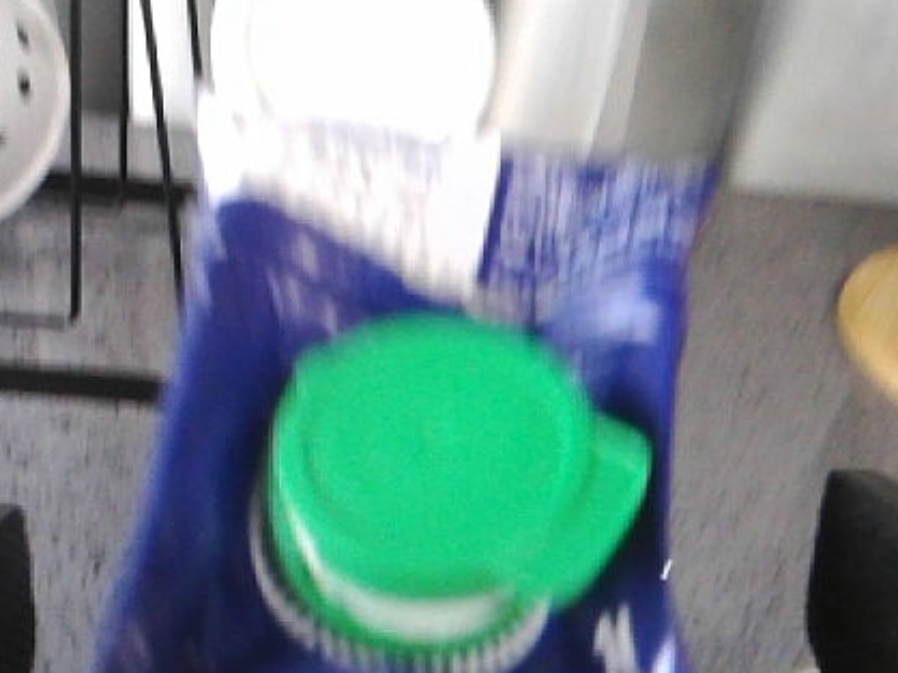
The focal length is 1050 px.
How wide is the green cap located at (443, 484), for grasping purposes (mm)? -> 34 mm.
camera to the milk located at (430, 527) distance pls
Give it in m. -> 0.095 m.
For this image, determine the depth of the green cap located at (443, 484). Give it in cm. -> 9.8 cm.
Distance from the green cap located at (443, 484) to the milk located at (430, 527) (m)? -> 0.004 m.
